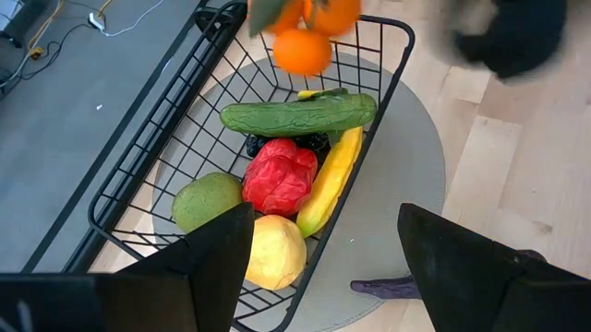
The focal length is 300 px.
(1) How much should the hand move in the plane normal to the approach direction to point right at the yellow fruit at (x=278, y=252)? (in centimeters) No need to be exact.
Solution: 3 cm left / 10 cm down.
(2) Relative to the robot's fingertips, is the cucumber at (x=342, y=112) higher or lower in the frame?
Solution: Higher.
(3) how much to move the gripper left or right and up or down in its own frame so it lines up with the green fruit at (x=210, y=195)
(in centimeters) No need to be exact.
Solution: 10 cm left / 8 cm down.
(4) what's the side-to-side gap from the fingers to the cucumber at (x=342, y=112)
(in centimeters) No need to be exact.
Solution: 3 cm right.
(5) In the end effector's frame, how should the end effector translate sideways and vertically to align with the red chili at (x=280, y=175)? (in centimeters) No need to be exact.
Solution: 3 cm left / 5 cm down.
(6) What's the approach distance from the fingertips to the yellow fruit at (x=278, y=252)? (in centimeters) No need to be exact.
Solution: Approx. 13 cm.
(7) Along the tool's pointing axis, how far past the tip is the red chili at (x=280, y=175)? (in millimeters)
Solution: Approx. 169 mm.
